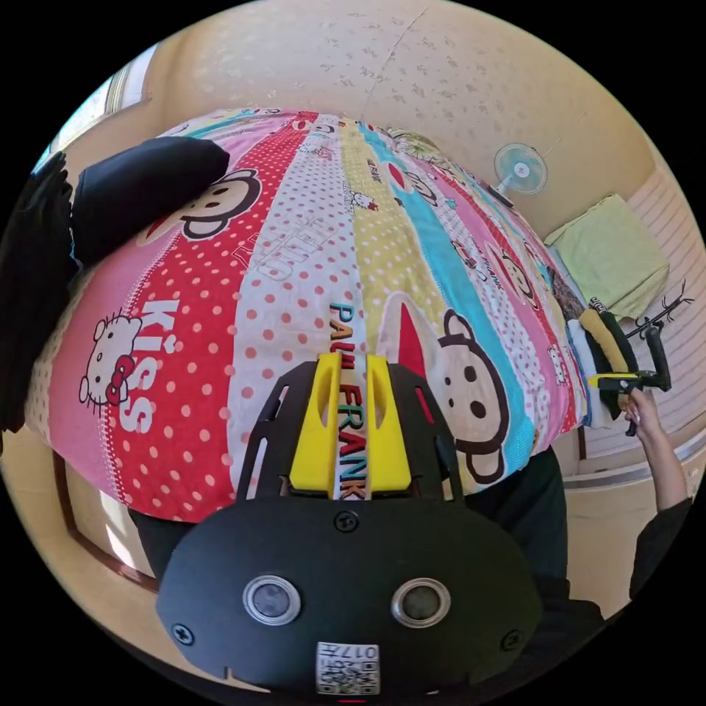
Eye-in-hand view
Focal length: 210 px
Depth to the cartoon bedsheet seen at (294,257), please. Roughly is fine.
Its depth is about 187 mm.
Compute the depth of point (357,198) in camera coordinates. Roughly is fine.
About 284 mm from the camera.
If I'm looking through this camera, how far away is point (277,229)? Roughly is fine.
Close to 200 mm.
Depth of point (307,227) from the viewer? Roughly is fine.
It's roughly 213 mm from the lens.
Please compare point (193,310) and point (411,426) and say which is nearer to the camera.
Point (411,426) is closer.
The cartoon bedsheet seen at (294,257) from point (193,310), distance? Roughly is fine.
approx 108 mm
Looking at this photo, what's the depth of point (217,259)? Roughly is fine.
163 mm, roughly.
